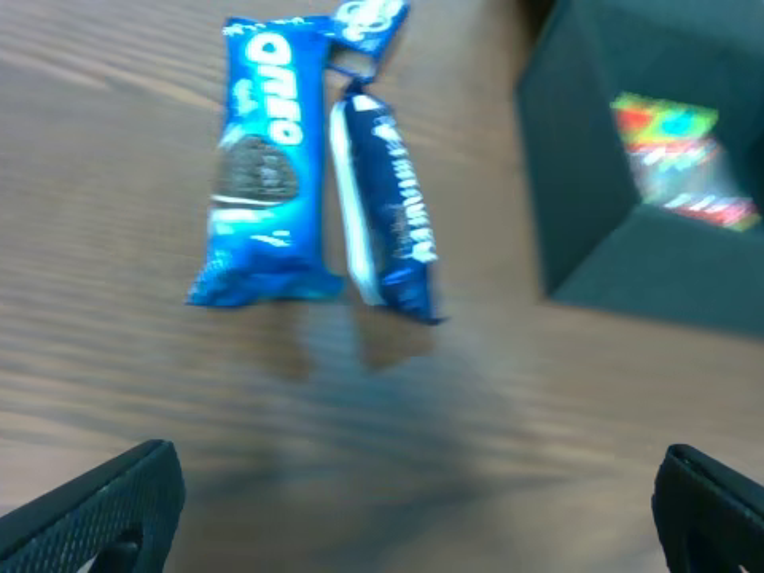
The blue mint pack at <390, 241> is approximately 39 mm in width.
